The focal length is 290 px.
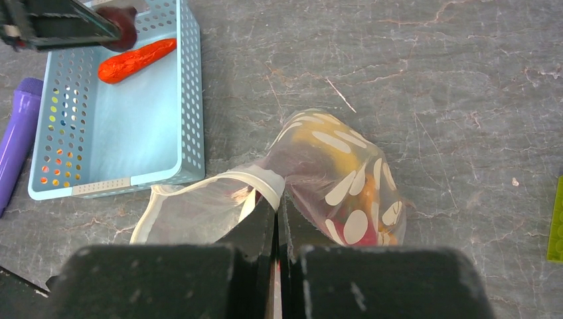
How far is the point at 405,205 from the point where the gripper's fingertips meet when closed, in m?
0.247

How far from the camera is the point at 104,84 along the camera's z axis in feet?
1.588

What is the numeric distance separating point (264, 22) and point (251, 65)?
8.0 cm

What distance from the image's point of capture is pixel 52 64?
41.4 cm

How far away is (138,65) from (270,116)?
0.782ft

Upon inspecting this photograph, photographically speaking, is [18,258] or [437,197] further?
[18,258]

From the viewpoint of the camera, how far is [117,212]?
414 mm

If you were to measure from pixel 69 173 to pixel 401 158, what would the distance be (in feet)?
1.492

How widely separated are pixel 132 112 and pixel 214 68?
0.491ft

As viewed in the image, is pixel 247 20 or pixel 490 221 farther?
pixel 247 20

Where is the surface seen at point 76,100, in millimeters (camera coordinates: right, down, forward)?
(-317, -94, 444)

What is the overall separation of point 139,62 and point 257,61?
0.633ft

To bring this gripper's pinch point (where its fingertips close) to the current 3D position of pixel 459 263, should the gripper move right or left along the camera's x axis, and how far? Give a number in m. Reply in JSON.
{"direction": "right", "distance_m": 0.022}

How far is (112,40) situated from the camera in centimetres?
32.6

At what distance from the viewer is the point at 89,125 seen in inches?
17.99

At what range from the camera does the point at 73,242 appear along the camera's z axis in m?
0.414

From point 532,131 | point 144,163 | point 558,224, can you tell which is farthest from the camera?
point 144,163

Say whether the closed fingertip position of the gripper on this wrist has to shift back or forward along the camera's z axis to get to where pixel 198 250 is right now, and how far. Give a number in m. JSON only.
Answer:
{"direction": "back", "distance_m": 0.115}

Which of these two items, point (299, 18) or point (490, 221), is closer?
point (490, 221)

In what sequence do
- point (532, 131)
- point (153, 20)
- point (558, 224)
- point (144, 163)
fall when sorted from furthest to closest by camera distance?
point (153, 20) → point (144, 163) → point (532, 131) → point (558, 224)

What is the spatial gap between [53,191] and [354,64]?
42.2cm

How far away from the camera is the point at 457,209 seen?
33.0 centimetres

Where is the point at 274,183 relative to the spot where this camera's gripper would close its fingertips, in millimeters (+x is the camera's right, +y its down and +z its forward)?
(-1, -6, -8)

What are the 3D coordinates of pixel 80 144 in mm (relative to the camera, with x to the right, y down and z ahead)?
(-304, -24, 432)

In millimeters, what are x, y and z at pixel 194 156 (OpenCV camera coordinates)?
(-109, -5, 364)

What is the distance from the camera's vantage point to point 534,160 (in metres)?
0.328

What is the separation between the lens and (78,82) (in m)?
0.453
